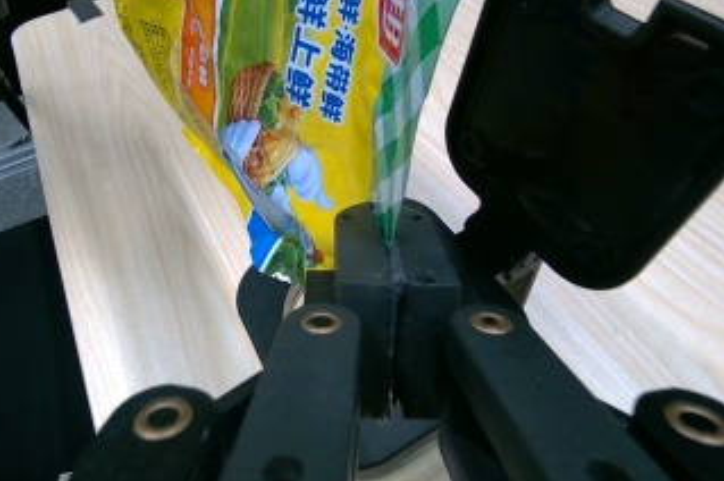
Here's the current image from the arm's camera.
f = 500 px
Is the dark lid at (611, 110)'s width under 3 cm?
No.
